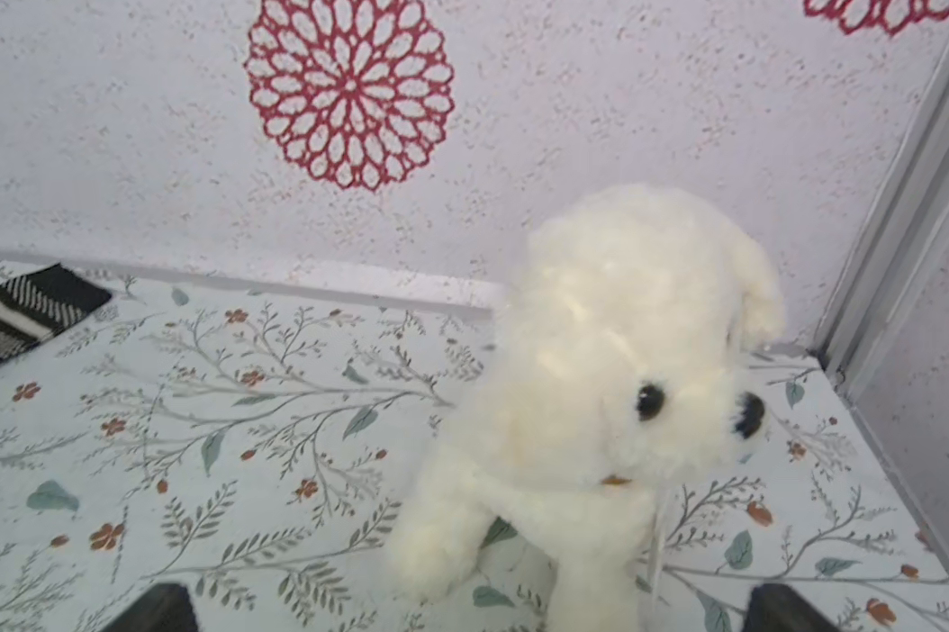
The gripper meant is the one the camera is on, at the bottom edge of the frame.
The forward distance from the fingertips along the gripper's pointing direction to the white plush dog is 10.5 cm.
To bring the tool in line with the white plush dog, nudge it right.
